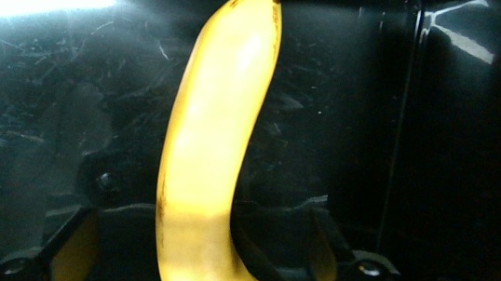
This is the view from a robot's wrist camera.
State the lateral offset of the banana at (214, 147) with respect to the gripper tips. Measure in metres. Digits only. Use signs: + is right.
+0.006
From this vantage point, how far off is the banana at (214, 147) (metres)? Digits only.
0.147
